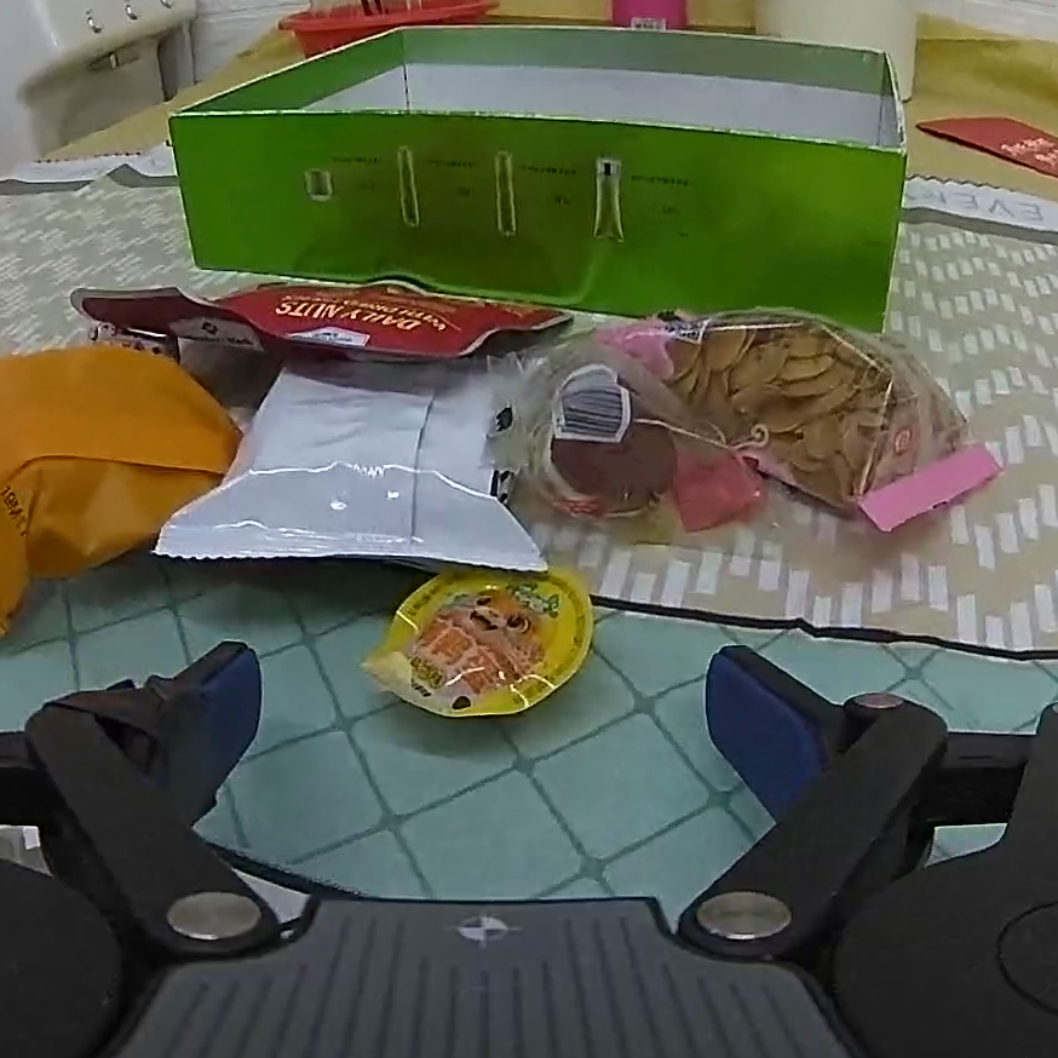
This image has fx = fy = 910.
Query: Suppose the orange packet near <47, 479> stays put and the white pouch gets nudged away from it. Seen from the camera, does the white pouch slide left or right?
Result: right
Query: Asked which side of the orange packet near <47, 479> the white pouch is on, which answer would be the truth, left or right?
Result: right
